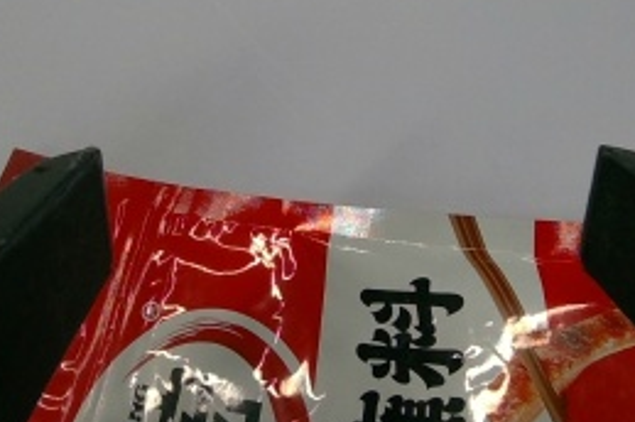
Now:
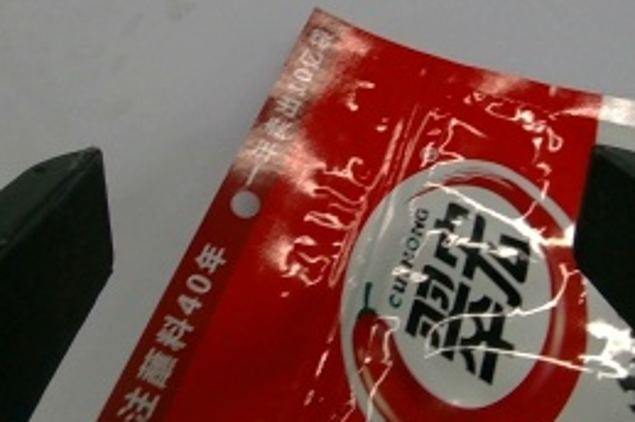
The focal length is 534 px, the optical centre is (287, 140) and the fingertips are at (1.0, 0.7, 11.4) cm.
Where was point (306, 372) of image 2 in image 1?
out of view
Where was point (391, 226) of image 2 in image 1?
[104, 417]
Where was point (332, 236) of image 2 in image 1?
out of view
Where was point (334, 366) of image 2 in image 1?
out of view
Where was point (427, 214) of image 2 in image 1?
[147, 391]
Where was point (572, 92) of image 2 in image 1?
[304, 204]
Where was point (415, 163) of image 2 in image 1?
[134, 326]
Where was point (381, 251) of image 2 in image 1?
out of view
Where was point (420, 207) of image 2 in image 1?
[139, 382]
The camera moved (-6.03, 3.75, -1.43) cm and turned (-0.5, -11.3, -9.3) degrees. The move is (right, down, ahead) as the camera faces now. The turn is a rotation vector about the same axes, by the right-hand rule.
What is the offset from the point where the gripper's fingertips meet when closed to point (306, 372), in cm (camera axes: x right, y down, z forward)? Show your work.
Same point in image 1: out of view, so can't triangulate
Depth by eye ≈ 13.5 cm
Right of the camera = (x − centre x) × depth ÷ focal length = (306 − 287) × 13.5 ÷ 534 = 0.5 cm
Down from the camera = (y − centre y) × depth ÷ focal length = (372 − 140) × 13.5 ÷ 534 = 5.9 cm
Offset = (right, down, depth) − fingertips = (0.5, 5.9, 13.5) − (1.0, 0.7, 11.4) = (-0.5, 5.2, 2.1) cm
Would closing now pinch that exact spot? no
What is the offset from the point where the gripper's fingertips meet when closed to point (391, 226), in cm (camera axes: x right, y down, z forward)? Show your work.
Same point in image 1: (104, 417)
Lens distortion: small
With the camera's turn undone = (104, 417) rotated by (0.5, 11.3, 9.3) degrees = (177, 374)
Shift in x = 177 − 391 = -214 px
Pixels from centre = 177 − 287 = -110 px
Depth = (focal length × move right − pixels from centre × move ahead) ÷ shift = (534 × (-6.03) − (-110) × (-1.43)) ÷ (-214) = (-3220.02 − 157.3) ÷ (-214) = -3377.32 ÷ (-214) = 15.8 cm
Right of the camera = (x − centre x) × depth ÷ focal length = (391 − 287) × 15.8 ÷ 534 = 3.1 cm
Down from the camera = (y − centre y) × depth ÷ focal length = (226 − 140) × 15.8 ÷ 534 = 2.5 cm
Offset = (right, down, depth) − fingertips = (3.1, 2.5, 15.8) − (1.0, 0.7, 11.4) = (2.1, 1.8, 4.4) cm
Would closing now pinch that exact spot? no
